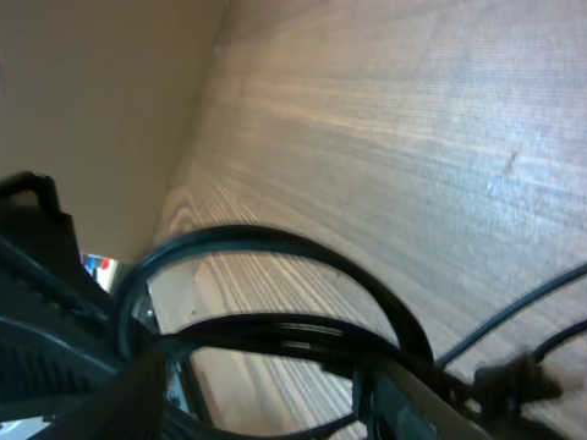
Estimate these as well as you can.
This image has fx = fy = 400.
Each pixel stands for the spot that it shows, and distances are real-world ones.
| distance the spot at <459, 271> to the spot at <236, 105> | 46.4 cm |
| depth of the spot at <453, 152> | 25.9 cm |
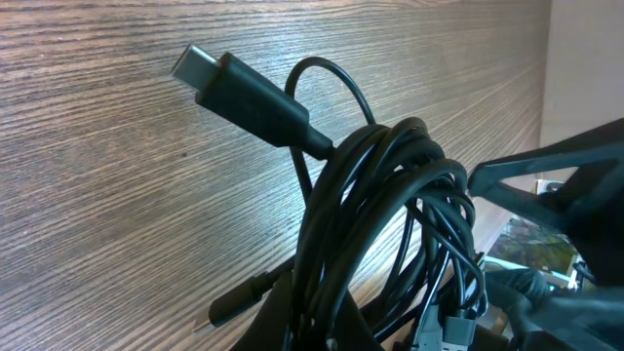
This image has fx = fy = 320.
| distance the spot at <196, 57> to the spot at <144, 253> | 10.8 cm |
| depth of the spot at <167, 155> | 15.2 cm |
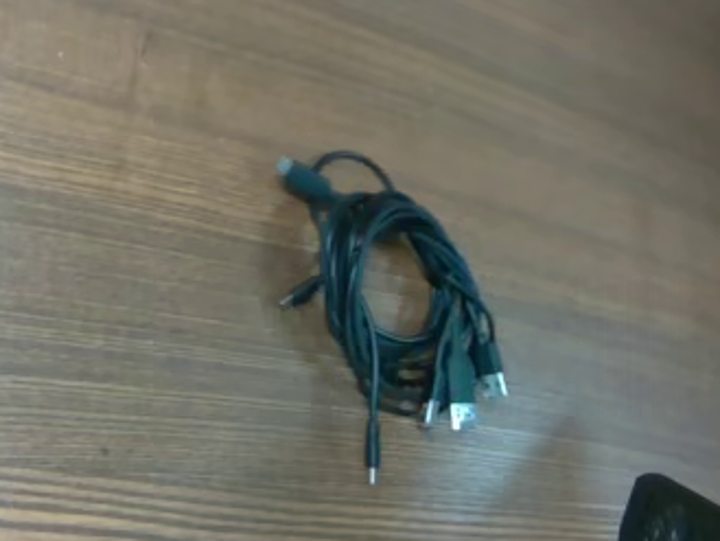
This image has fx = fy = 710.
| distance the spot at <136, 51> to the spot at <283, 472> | 21.9 cm |
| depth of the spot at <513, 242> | 45.3 cm |
